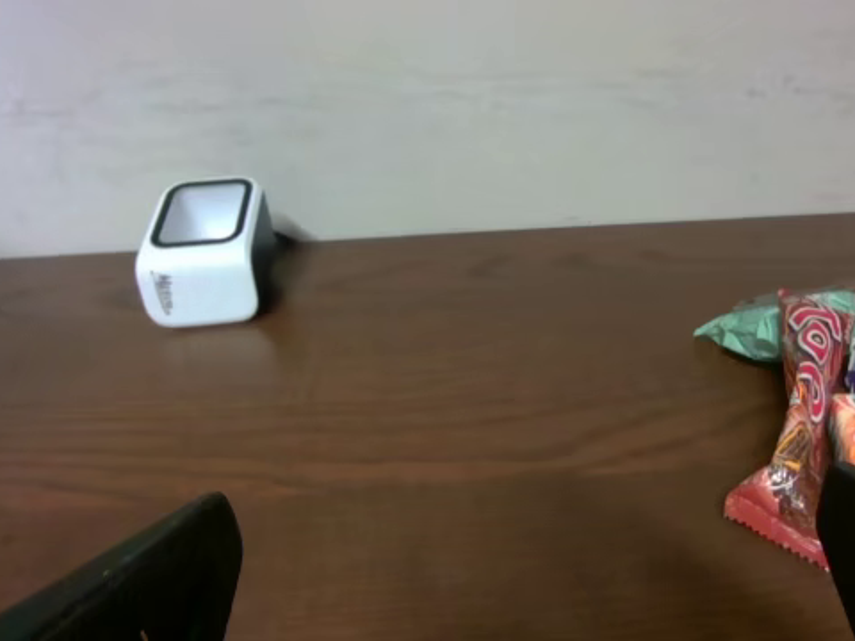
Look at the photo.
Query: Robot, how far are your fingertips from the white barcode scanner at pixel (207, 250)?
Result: 0.412 m
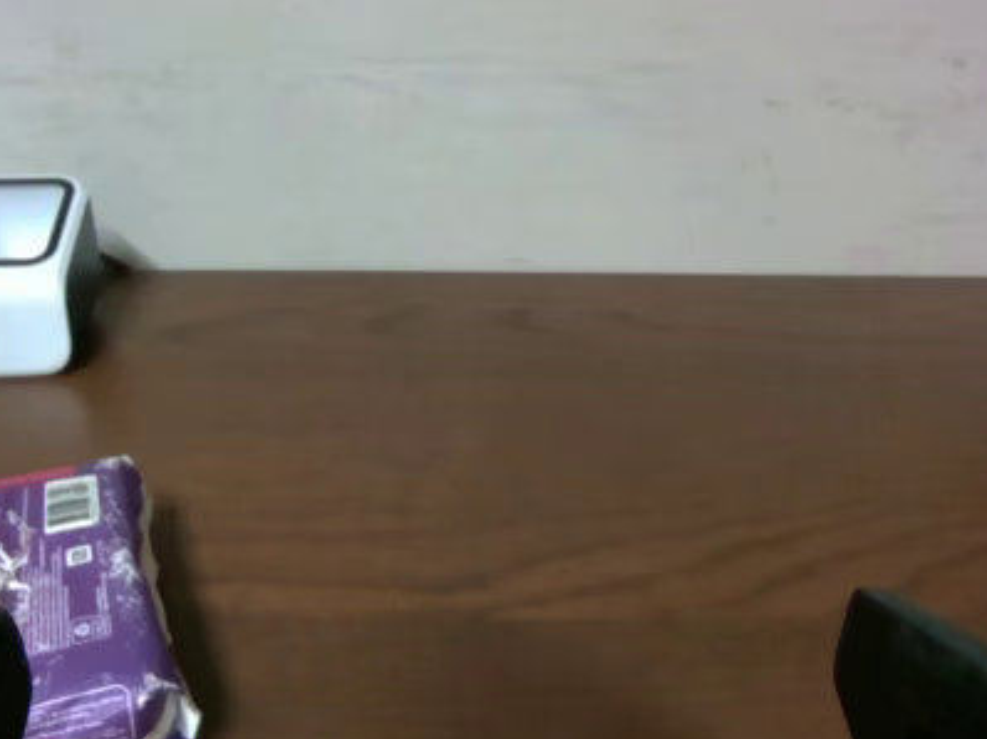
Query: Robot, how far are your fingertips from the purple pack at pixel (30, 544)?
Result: 0.215 m
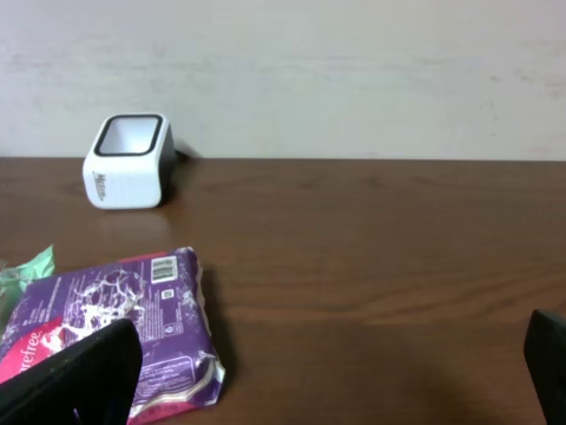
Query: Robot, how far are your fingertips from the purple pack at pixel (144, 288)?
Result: 0.214 m
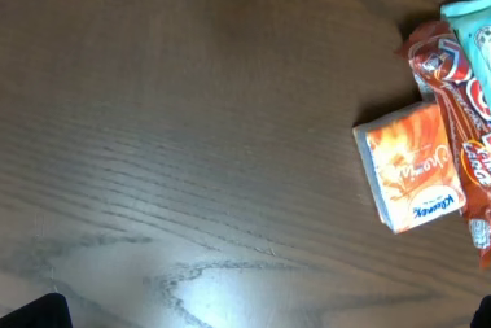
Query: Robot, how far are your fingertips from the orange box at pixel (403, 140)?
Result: 0.191 m
